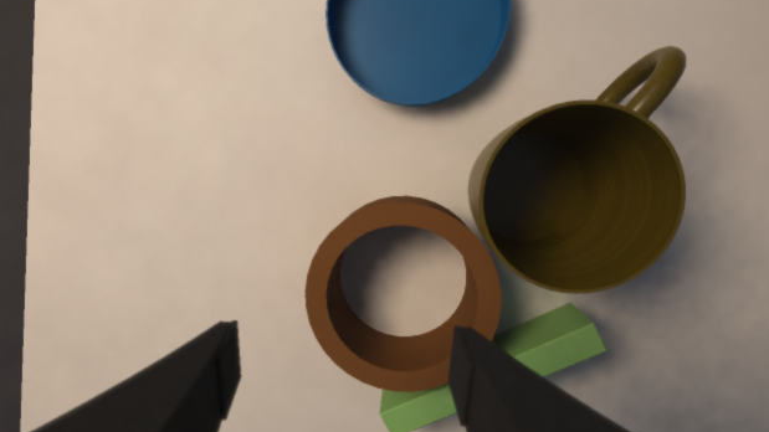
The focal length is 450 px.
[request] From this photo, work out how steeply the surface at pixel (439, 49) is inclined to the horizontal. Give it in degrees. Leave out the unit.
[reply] 0
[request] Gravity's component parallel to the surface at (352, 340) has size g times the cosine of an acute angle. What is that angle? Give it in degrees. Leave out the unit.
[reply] 0
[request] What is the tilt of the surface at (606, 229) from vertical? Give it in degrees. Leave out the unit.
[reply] 4
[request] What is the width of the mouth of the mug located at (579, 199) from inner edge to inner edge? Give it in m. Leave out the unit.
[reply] 0.072
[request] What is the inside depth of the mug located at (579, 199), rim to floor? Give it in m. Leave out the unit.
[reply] 0.082
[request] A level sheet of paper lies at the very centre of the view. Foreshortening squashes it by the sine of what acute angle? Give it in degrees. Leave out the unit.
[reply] 83
